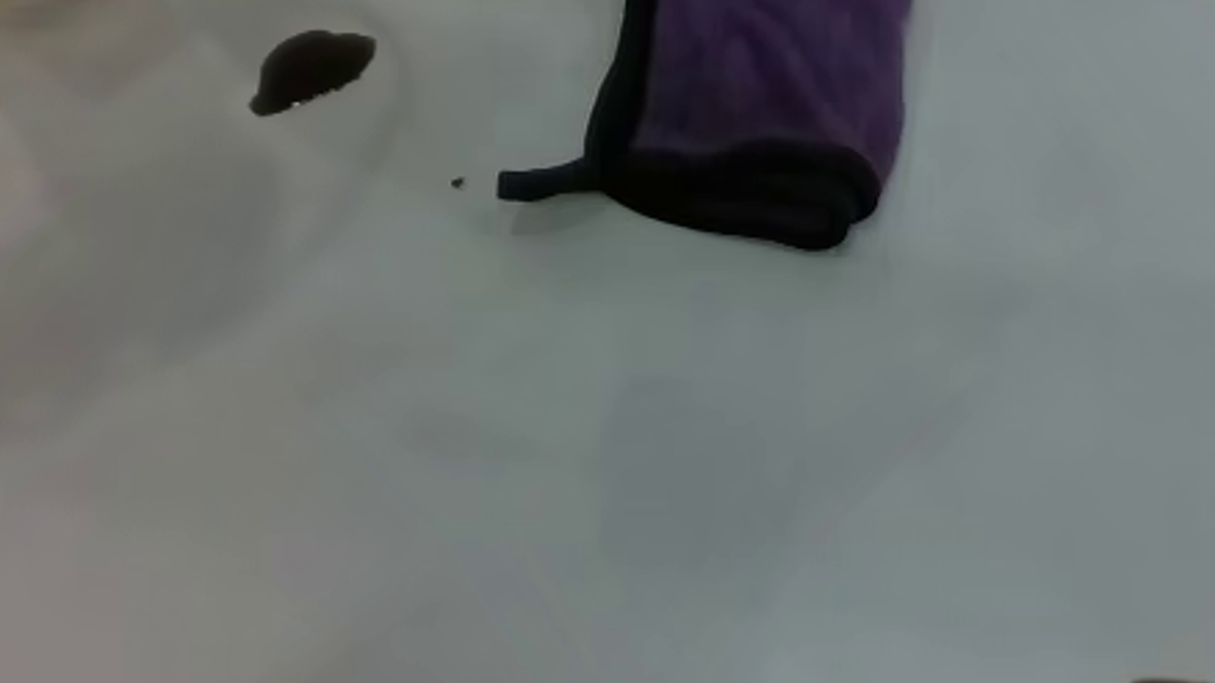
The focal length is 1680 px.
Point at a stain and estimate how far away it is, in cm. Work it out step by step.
Position in the image: (316, 62)
Edge pixels: (257, 86), (373, 40)
Apparent size = √((373 − 257)² + (86 − 40)²) = 125 px
Real size ≈ 4.4 cm
Distance = focal length × real size / apparent size = 1680 × 4.4 / 125 = 59.1 cm
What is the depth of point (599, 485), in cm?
52.3
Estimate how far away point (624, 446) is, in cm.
53.0
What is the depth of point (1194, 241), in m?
0.564
